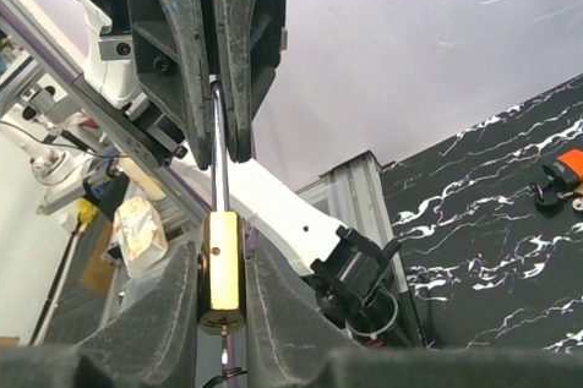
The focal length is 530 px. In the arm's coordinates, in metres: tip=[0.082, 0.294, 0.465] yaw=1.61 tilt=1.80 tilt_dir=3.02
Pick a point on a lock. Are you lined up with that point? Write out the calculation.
Lock: pixel (222, 261)
Where the gripper would land, going straight down: below the image
Error right in the image ≈ 0.010 m
Error up in the image ≈ -0.017 m (as if seen from straight overhead; perspective puts the point's pixel above the landing spot)
Image right, in the arm's axes = (cos(yaw), sin(yaw)) = (cos(1.61), sin(1.61)) = (-0.039, 0.999)
Image up, in the arm's axes = (-sin(yaw), cos(yaw)) = (-0.999, -0.039)
Move = error right * image right + error up * image up = 0.010 * (-0.039, 0.999) + (-0.017) * (-0.999, -0.039) = (0.017, 0.011) m
Target = tip + move = (0.082, 0.294) + (0.017, 0.011) = (0.099, 0.305) m
Distance to move = sqrt(0.017^2 + 0.011^2) = 0.02025 m
Lined up (within 0.02 m)? 0.02025 >= 0.02, so no
